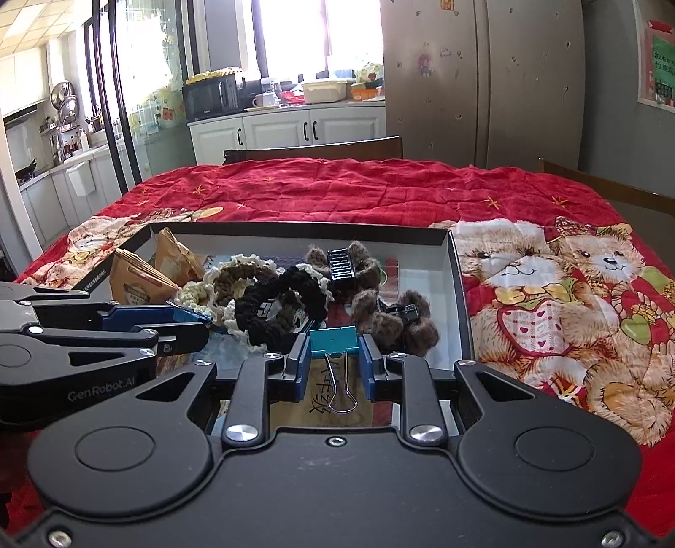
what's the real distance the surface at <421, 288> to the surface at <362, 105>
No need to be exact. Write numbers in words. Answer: one hundred fifty-nine centimetres
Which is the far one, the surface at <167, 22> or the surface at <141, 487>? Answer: the surface at <167, 22>
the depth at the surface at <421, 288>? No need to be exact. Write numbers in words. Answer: twenty-four centimetres
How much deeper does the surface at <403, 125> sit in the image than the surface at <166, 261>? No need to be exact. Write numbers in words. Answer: ninety-eight centimetres
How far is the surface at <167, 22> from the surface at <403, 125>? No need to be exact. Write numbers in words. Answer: one hundred ninety-three centimetres
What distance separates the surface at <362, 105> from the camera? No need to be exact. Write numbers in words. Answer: one hundred fifty-six centimetres
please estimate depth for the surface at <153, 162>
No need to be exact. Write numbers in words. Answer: one hundred seventy-eight centimetres
